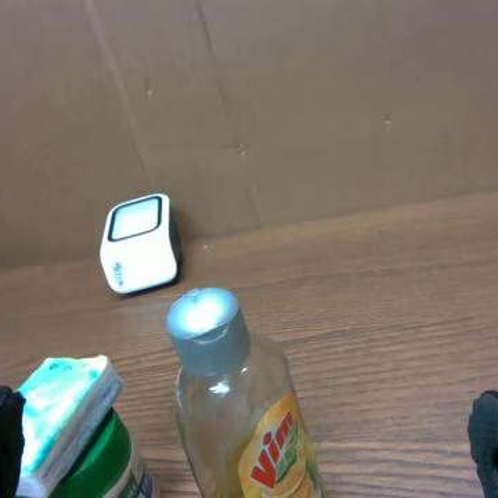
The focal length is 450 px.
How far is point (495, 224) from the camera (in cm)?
49.3
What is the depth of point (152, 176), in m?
0.656
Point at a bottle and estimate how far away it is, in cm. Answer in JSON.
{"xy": [240, 421], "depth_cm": 18.6}
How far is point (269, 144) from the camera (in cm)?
59.9
